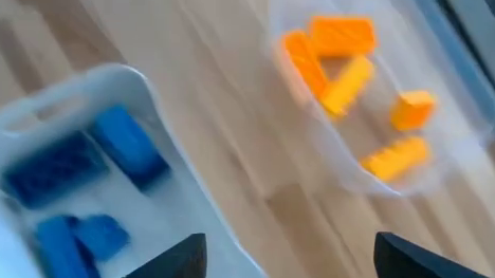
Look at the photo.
true width of the blue block at (99, 233) - 0.028 meters.
